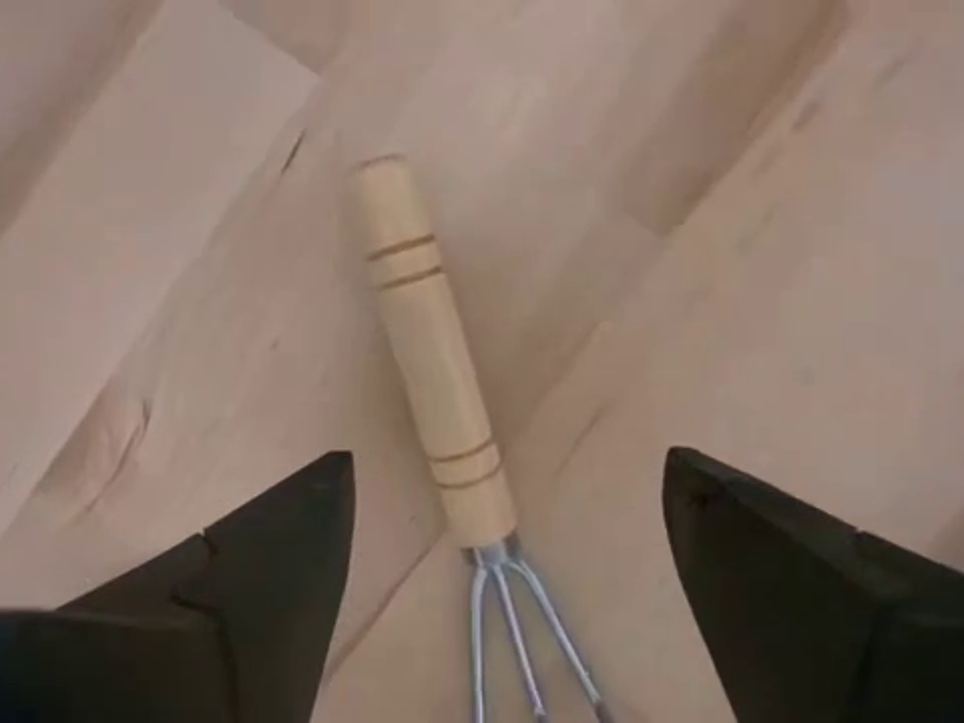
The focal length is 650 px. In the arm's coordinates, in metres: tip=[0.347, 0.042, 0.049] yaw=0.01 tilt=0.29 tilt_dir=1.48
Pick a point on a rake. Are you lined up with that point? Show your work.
Rake: at (440, 424)
Spot straight below the gripper: (491, 430)
Error right in the picture ≈ -0.012 m
Error up in the picture ≈ 0.002 m
Picture right, in the arm's axes = (cos(yaw), sin(yaw)) = (cos(0.01), sin(0.01)) = (1.000, 0.010)
Picture up, in the arm's axes = (-sin(yaw), cos(yaw)) = (-0.010, 1.000)
Move = error right × picture right + error up × picture up = -0.012 × (1.000, 0.010) + 0.002 × (-0.010, 1.000) = (-0.012, 0.002) m
Goal = tip + move = (0.347, 0.042) + (-0.012, 0.002) = (0.335, 0.044) m
Length of the move = √((-0.012)² + 0.002²) = 0.012 m
Lined up (within 0.02 m)? 0.012 < 0.02, so yes
